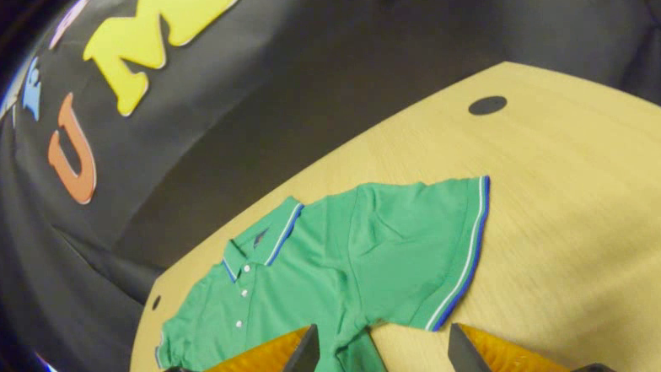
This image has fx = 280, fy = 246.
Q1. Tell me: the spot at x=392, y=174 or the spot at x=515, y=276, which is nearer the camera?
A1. the spot at x=515, y=276

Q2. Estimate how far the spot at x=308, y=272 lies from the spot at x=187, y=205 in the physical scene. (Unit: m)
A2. about 0.388 m

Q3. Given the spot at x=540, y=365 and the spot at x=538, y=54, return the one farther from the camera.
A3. the spot at x=538, y=54

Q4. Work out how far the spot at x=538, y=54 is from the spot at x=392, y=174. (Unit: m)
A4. about 0.352 m

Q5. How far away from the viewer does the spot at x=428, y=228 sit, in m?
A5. about 0.197 m

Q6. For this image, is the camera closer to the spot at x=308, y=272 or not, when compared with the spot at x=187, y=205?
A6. yes

